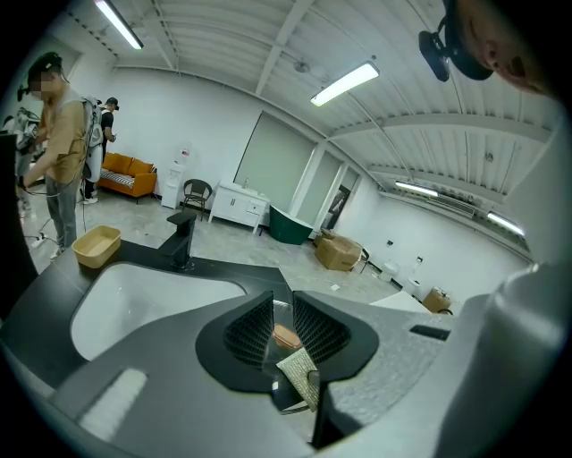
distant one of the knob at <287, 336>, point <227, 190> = point <227, 190>
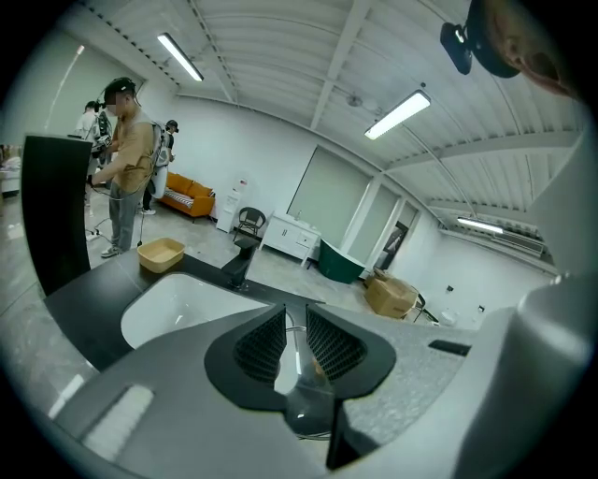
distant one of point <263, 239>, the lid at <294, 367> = point <263, 239>
